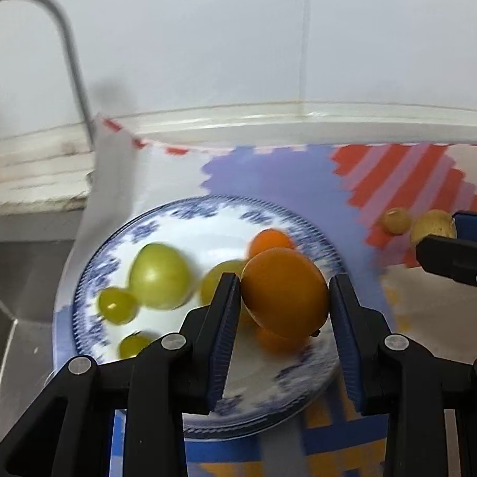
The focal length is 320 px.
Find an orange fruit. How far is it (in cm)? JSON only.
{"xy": [283, 288], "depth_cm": 11.4}
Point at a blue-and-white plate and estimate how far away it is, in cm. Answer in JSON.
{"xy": [211, 229], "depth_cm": 29.0}
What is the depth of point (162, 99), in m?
0.349
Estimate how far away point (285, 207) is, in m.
0.323
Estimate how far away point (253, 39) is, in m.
0.321
